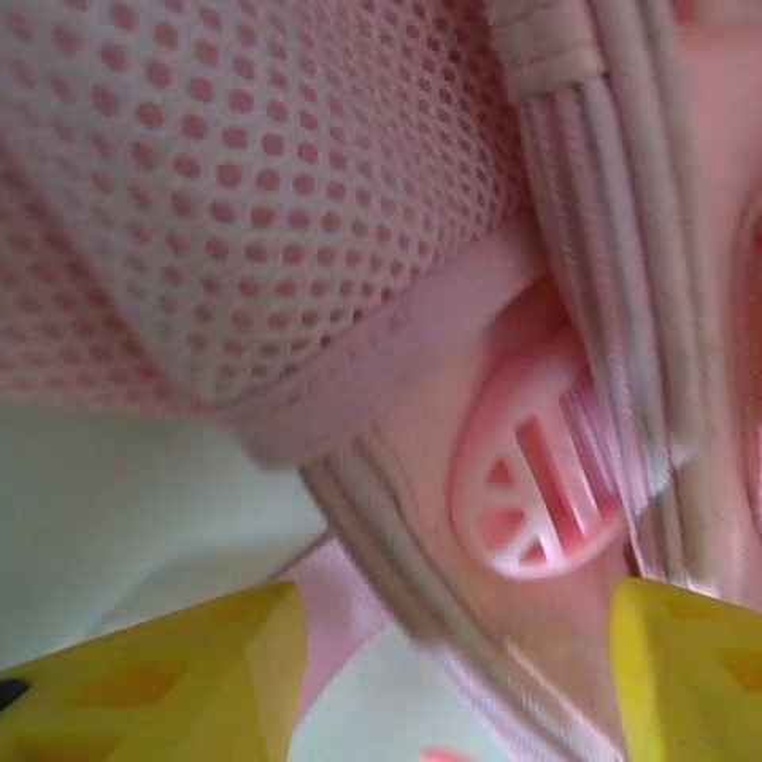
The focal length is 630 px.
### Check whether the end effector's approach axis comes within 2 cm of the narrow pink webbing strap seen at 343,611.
No

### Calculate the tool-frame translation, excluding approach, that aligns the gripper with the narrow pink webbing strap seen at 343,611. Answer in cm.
2.2 cm left, 2.4 cm down

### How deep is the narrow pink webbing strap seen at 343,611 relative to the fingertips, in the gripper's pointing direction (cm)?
2.1 cm

